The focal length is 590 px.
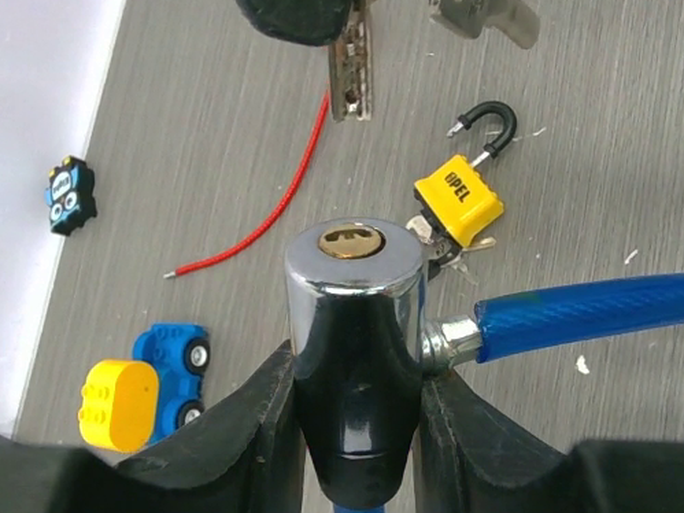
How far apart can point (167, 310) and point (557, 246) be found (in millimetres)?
323

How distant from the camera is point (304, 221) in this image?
17.57 inches

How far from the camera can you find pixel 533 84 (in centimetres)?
37.1

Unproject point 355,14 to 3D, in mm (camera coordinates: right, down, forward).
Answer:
(2, -37, 91)

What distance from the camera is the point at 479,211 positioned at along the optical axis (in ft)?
1.132

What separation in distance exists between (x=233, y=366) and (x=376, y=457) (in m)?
0.357

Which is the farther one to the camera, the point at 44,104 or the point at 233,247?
the point at 44,104

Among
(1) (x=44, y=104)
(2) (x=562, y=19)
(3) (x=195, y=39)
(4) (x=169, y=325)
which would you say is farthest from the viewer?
(1) (x=44, y=104)

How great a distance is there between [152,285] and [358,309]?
461 mm

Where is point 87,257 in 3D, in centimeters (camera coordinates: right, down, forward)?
(-24.7, 0.1, 58.4)

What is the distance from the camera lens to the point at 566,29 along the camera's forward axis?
36.7cm

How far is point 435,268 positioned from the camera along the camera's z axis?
36.2 centimetres

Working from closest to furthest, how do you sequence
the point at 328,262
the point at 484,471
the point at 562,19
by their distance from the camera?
the point at 484,471, the point at 328,262, the point at 562,19

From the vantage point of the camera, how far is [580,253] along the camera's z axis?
33.3 centimetres

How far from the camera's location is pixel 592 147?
0.342m

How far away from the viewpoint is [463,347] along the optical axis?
0.113 metres

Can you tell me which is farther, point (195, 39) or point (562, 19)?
point (195, 39)

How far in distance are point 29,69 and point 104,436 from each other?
39.1 cm

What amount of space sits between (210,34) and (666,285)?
51.0 centimetres

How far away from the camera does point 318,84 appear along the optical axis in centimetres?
46.9

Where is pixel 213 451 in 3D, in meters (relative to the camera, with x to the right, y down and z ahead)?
(-0.017, 0.026, 0.079)

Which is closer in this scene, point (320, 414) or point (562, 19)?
point (320, 414)
